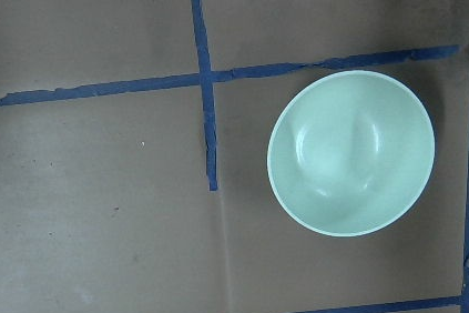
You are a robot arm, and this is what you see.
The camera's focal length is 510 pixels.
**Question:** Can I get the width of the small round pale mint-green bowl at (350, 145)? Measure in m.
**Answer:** 0.134m

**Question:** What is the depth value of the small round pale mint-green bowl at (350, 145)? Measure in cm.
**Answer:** 45.7cm

